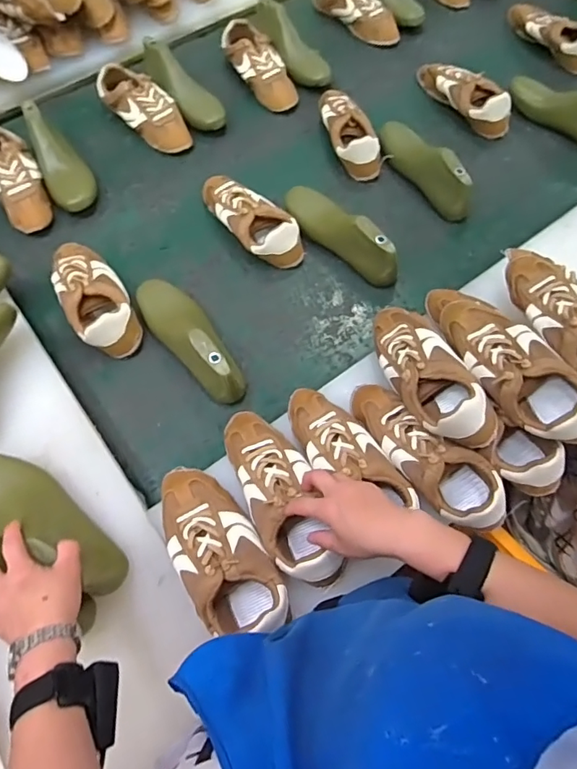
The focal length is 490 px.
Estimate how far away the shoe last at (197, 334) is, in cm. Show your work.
Opposite edges: (142, 283), (244, 395)
True size ≈ 22.4 cm
Apparent size = √((244 - 142)² + (395 - 283)²) = 151 px
Depth = focal length × true size / apparent size = 490 × 22.4 / 151 = 72.7 cm
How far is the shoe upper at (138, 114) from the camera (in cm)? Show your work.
Opposite edges: (101, 68), (190, 148)
True size ≈ 22.9 cm
Apparent size = √((190 - 101)² + (148 - 68)²) = 120 px
Depth = focal length × true size / apparent size = 490 × 22.9 / 120 = 93.5 cm
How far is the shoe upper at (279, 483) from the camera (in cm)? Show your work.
Opposite edges: (249, 411), (316, 585)
True size ≈ 22.3 cm
Apparent size = √((316 - 249)² + (585 - 411)²) = 186 px
Depth = focal length × true size / apparent size = 490 × 22.3 / 186 = 58.7 cm
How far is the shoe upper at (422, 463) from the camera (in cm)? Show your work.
Opposite edges: (362, 385), (497, 526)
True size ≈ 24.2 cm
Apparent size = √((497 - 362)² + (526 - 385)²) = 195 px
Depth = focal length × true size / apparent size = 490 × 24.2 / 195 = 60.8 cm
